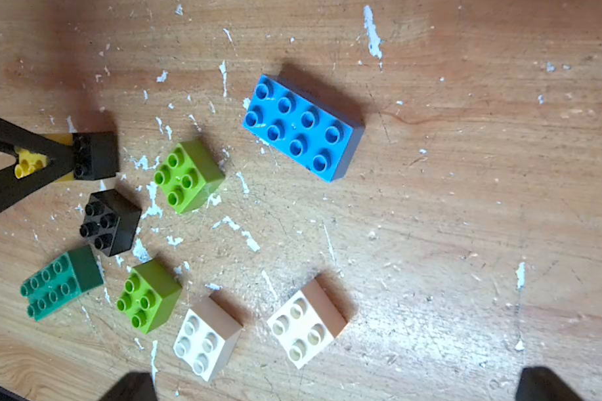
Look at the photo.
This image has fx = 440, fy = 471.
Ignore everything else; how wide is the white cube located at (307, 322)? 3.7 centimetres.
